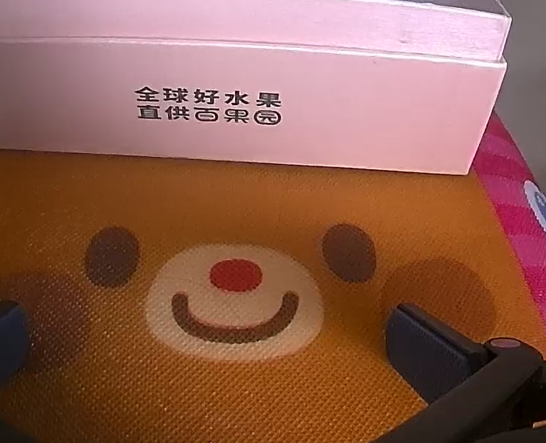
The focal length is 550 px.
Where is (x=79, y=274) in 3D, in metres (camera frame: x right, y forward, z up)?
(-0.059, 0.161, -0.017)

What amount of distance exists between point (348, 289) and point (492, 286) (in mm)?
50

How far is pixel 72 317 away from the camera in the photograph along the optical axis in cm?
15.1

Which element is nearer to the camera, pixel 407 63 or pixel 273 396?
pixel 273 396

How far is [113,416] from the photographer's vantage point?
133 millimetres

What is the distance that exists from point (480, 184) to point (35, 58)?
0.170 metres

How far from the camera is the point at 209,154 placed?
197 mm

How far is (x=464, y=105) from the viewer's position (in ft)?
0.596

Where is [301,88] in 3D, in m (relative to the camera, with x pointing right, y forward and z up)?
(0.010, 0.177, 0.044)

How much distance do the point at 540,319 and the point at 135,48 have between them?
0.159 m

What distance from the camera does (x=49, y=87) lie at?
0.575 ft

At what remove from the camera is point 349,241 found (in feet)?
0.593

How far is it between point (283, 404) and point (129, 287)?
0.058 meters

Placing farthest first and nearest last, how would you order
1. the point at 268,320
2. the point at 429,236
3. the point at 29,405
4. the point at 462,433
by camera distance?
the point at 429,236
the point at 268,320
the point at 29,405
the point at 462,433

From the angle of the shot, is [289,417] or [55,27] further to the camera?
[55,27]

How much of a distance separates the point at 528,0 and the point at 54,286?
57.2 cm

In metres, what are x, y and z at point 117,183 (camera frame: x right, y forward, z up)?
(-0.055, 0.189, 0.013)

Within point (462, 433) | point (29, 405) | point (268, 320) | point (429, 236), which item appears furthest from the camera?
point (429, 236)

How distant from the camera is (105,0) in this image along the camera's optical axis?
0.154 metres

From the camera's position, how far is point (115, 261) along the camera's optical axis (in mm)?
167

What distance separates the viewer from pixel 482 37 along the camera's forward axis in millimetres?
164

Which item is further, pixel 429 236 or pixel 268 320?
pixel 429 236

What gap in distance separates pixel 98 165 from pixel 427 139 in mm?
121
